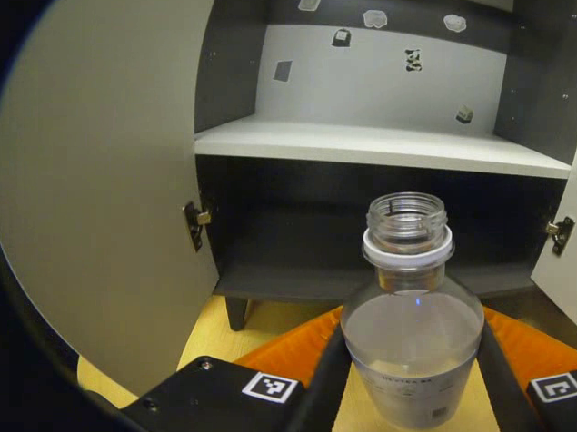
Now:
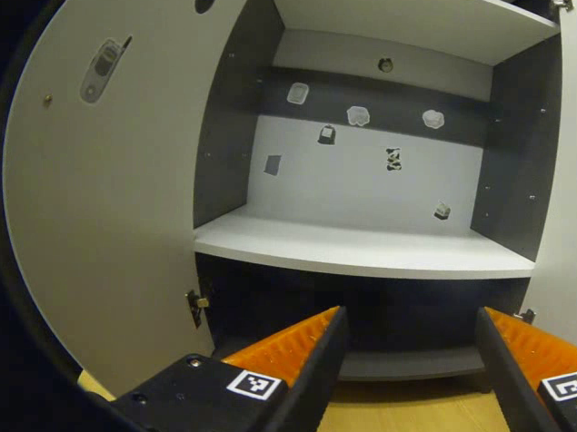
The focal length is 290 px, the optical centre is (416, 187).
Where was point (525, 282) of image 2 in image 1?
[561, 185]
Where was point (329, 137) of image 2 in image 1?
[344, 40]
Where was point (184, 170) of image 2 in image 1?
[187, 63]
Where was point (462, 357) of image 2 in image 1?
[491, 271]
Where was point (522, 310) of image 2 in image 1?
[559, 219]
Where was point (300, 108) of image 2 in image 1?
[312, 15]
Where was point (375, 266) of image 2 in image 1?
[407, 152]
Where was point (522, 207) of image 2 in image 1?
[554, 108]
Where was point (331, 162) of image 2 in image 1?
[345, 65]
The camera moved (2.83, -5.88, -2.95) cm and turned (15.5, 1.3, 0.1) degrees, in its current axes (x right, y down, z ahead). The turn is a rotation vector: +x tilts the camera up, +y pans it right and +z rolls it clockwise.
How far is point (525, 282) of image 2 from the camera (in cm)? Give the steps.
Same point in image 1: (561, 185)
Lens distortion: too large to triangulate
Depth ≈ 37.3 cm
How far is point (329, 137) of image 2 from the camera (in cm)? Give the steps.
Same point in image 1: (344, 40)
Lens distortion: too large to triangulate
Depth ≈ 56.0 cm
